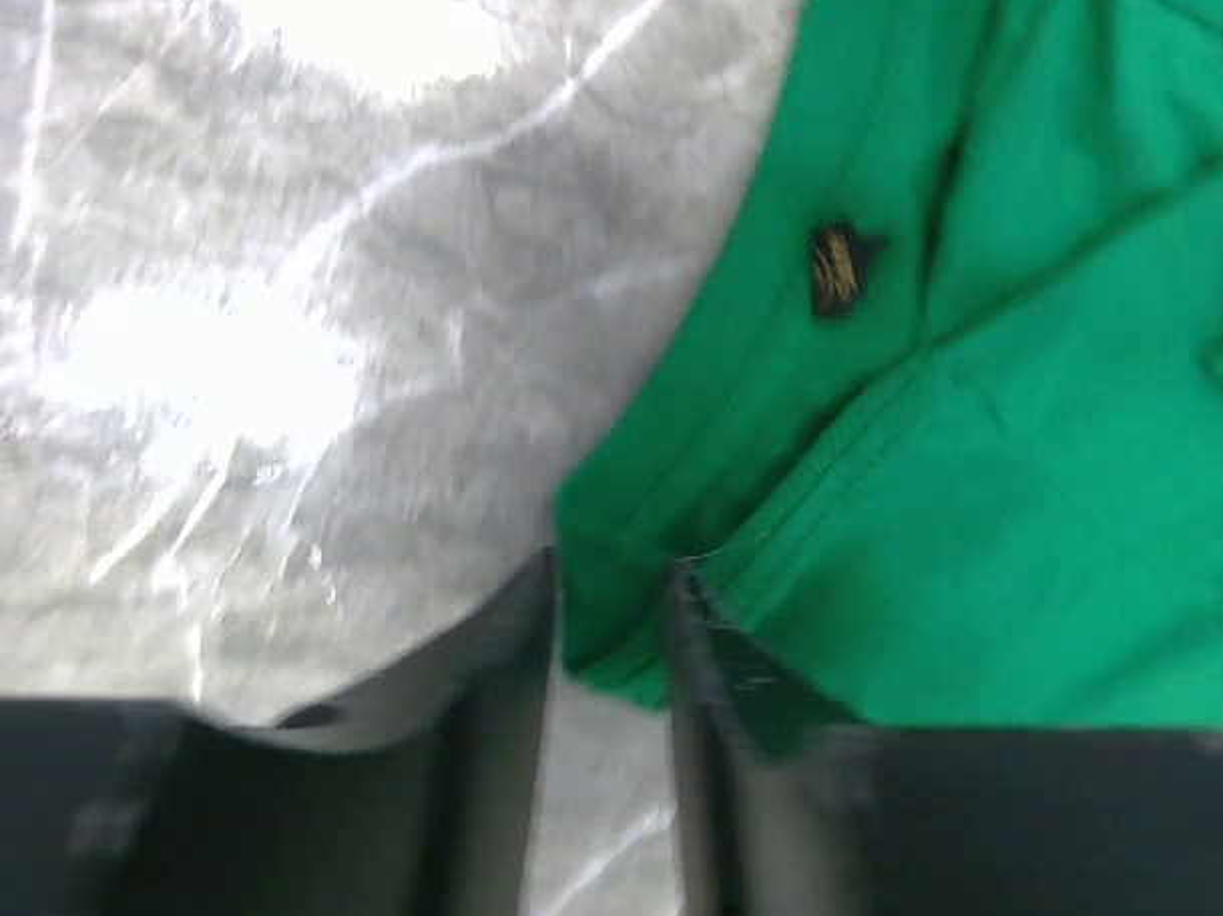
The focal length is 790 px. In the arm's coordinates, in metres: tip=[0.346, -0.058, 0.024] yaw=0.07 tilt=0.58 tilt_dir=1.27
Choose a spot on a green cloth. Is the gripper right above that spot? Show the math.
Green cloth: pixel (985, 497)
Going straight down, the gripper lands at: (602, 560)
Error right in the picture ≈ 0.078 m
Error up in the picture ≈ 0.011 m
Picture right, in the arm's axes = (cos(yaw), sin(yaw)) = (cos(0.07), sin(0.07)) = (0.998, 0.070)
Picture up, in the arm's axes = (-sin(yaw), cos(yaw)) = (-0.070, 0.998)
Move = error right * picture right + error up * picture up = 0.078 * (0.998, 0.070) + 0.011 * (-0.070, 0.998) = (0.077, 0.016) m
Target = tip + move = (0.346, -0.058) + (0.077, 0.016) = (0.423, -0.042) m
Distance to move = sqrt(0.077^2 + 0.016^2) = 0.079 m
Lined up (within 0.02 m)? 0.079 >= 0.02, so no
